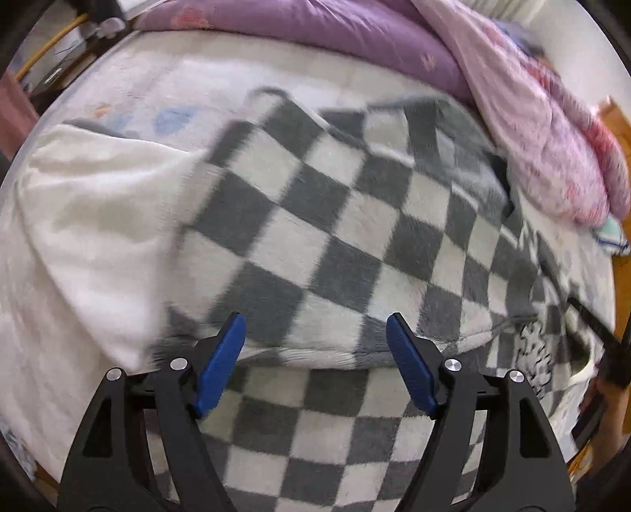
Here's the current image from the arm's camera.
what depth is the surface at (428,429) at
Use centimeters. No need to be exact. 17
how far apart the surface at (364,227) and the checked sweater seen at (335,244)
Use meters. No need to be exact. 0.03
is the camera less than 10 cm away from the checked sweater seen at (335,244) no
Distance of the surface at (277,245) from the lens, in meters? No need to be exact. 0.17
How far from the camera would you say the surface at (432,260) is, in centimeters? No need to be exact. 20
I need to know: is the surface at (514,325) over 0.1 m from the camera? yes
